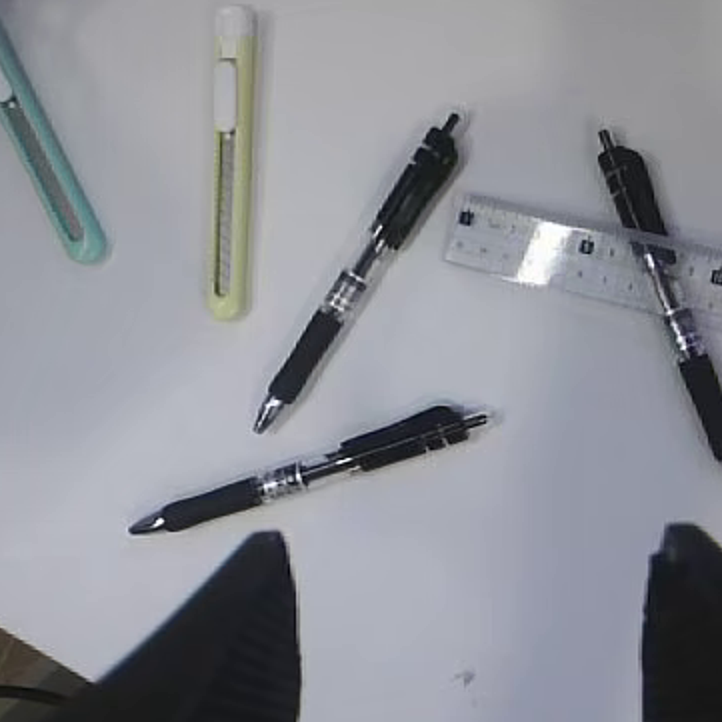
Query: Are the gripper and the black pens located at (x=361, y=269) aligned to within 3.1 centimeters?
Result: no
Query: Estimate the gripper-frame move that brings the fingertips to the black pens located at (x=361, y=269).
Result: left: 3.6 centimeters, then down: 5.7 centimeters, then forward: 26.5 centimeters
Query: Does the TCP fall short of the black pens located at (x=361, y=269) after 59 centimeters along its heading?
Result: no
